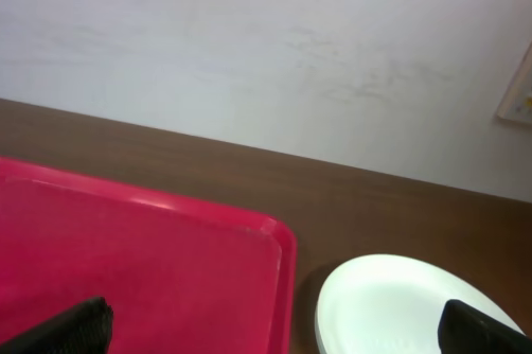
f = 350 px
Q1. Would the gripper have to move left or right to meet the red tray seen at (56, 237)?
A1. left

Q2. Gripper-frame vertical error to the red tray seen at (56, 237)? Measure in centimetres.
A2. down: 11.3 cm

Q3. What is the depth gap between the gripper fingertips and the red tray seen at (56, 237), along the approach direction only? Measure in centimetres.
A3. 21.4 cm

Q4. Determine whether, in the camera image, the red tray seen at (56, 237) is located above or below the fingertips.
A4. above

